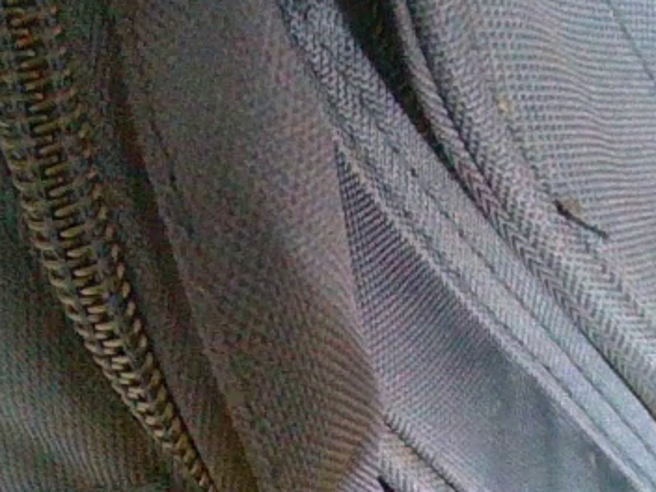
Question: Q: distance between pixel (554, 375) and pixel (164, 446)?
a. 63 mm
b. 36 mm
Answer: a. 63 mm

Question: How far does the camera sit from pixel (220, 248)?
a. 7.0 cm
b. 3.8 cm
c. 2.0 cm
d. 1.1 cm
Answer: a. 7.0 cm

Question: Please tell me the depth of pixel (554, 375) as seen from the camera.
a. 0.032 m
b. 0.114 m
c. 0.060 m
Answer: b. 0.114 m

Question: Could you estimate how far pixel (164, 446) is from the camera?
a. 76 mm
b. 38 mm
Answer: a. 76 mm

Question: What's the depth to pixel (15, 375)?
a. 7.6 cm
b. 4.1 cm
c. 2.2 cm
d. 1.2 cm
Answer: a. 7.6 cm

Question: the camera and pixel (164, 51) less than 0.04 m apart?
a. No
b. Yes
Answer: a. No

